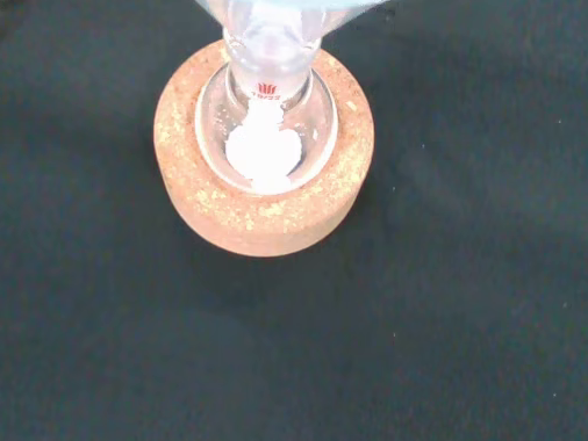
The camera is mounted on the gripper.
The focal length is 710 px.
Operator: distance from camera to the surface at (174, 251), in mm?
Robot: 268 mm
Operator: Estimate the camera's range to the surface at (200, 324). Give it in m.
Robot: 0.260 m
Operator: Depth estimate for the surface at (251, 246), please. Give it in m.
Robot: 0.259 m
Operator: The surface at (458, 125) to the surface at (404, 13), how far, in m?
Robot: 0.056 m
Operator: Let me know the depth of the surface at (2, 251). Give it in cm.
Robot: 26.3 cm
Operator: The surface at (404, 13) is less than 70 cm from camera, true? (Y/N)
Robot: Y
